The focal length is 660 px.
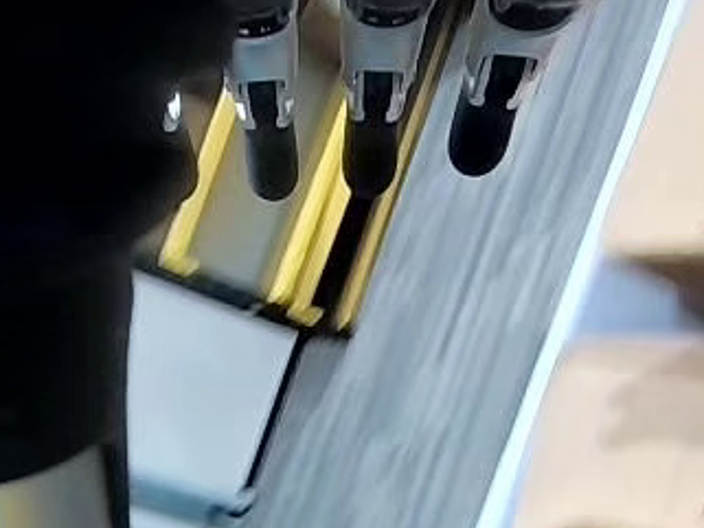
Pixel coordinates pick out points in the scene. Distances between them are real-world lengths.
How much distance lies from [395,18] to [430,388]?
1271 millimetres

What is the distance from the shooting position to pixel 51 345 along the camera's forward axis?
0.064m

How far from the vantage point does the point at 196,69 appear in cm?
5.7

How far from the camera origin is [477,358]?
4.026 feet

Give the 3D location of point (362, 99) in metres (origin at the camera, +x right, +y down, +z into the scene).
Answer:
(0.002, -0.038, 0.154)

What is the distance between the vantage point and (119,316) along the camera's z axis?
73 millimetres

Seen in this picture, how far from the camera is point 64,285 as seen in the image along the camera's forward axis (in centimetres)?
6.1

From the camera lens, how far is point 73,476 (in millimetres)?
77

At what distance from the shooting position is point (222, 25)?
5.7 cm

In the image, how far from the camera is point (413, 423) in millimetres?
1360

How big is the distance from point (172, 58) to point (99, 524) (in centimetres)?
6.3

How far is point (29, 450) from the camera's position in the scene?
0.071 metres

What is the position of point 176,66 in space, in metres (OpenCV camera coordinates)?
(-0.015, -0.016, 0.055)

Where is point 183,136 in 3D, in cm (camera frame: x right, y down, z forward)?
(-1.7, -1.3, 6.7)
